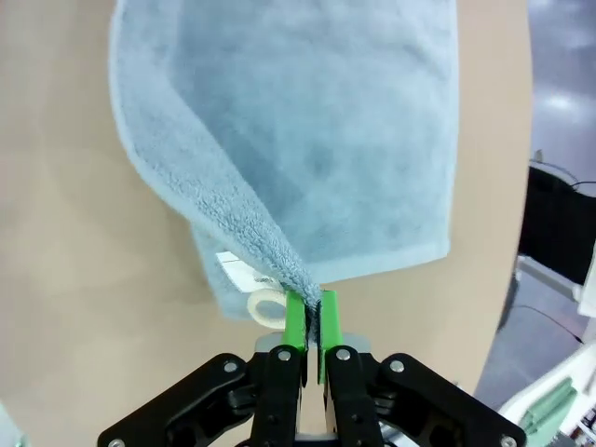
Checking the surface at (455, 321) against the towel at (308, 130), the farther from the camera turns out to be the surface at (455, 321).
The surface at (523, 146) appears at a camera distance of twenty-nine centimetres.
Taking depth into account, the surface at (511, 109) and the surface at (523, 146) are four centimetres apart.
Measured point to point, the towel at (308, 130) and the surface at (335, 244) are nine centimetres apart.
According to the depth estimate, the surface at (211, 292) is twenty-five centimetres from the camera.
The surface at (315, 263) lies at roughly twenty-six centimetres from the camera.
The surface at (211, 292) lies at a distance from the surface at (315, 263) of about eight centimetres.
